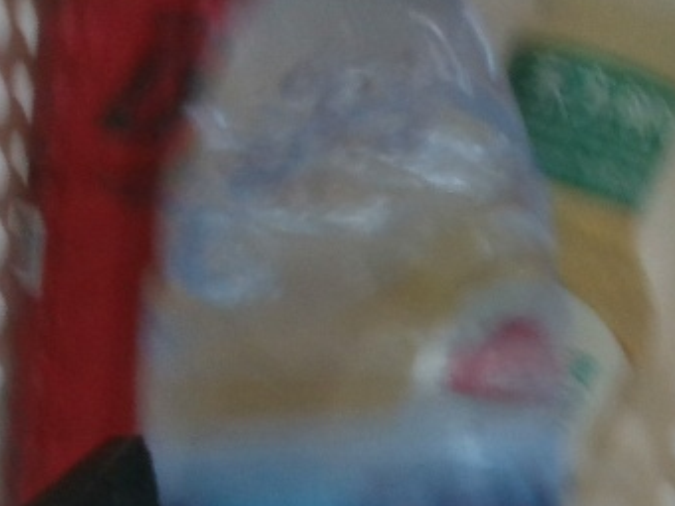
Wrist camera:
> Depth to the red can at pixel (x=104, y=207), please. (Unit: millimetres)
222 mm
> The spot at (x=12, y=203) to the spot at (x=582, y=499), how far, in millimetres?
163 mm
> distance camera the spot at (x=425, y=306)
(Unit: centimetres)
20.0 cm
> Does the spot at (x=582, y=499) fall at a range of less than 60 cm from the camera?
Yes
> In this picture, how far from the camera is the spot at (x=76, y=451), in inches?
8.9 in
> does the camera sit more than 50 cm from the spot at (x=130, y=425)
No
